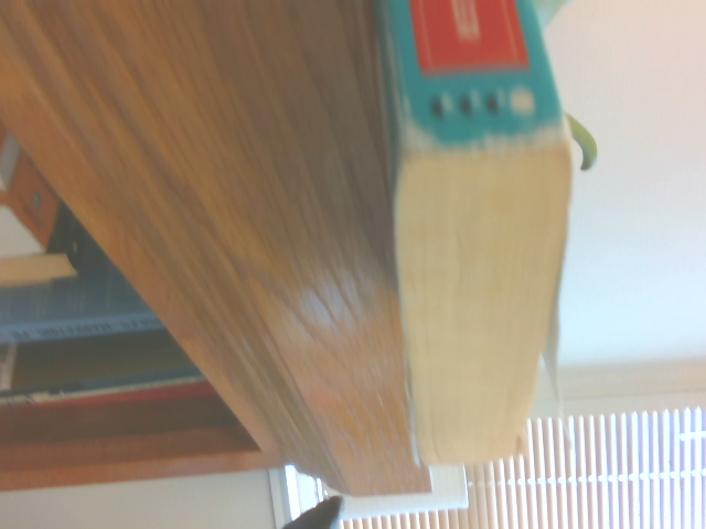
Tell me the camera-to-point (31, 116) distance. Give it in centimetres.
18.4
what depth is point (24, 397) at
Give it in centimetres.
48.0
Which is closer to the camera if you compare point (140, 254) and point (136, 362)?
point (140, 254)
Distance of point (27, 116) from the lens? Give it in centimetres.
18.4
